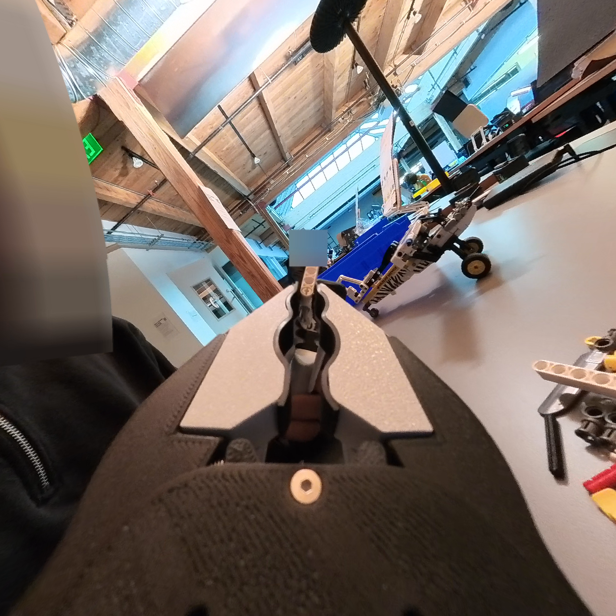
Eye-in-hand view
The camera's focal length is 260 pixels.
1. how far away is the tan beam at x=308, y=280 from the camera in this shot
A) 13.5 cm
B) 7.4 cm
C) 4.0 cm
A
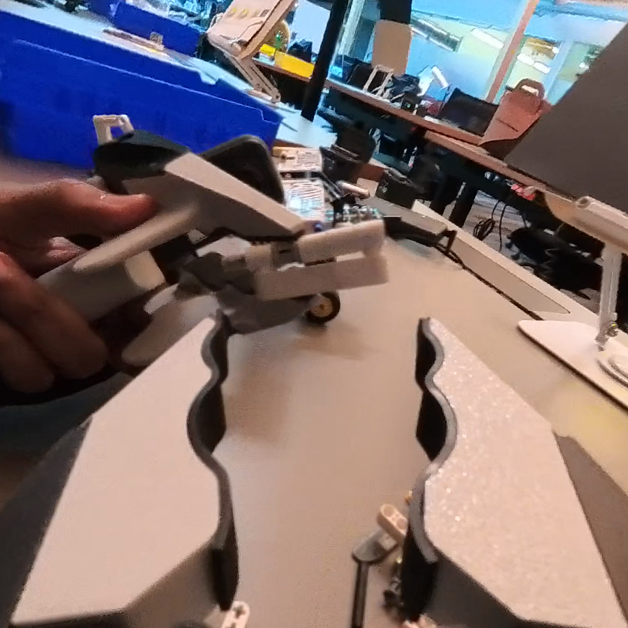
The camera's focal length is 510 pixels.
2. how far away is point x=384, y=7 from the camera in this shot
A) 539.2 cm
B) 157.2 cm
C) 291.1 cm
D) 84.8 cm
C
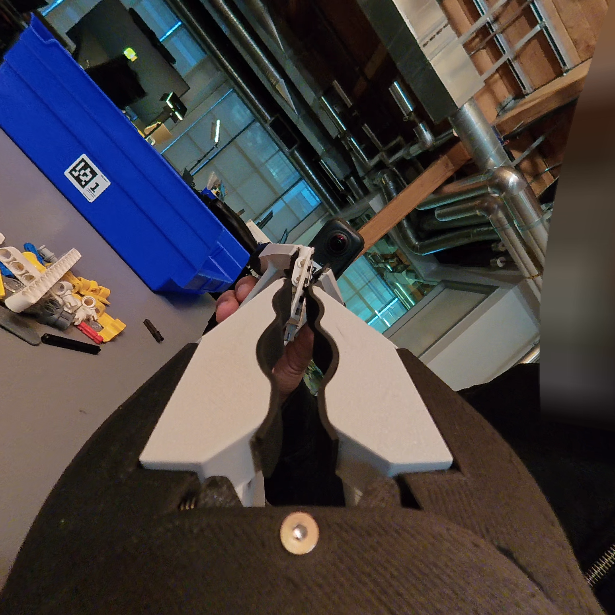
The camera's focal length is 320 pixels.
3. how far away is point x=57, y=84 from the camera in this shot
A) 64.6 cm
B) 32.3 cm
B
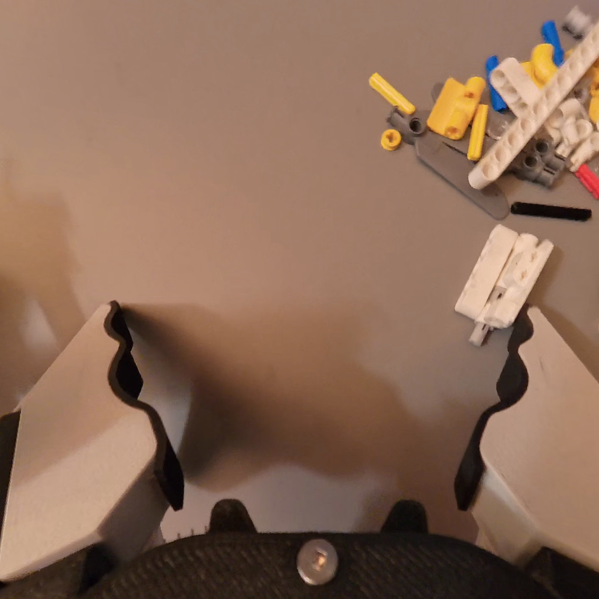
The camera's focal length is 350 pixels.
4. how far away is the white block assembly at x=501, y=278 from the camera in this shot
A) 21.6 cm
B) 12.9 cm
B
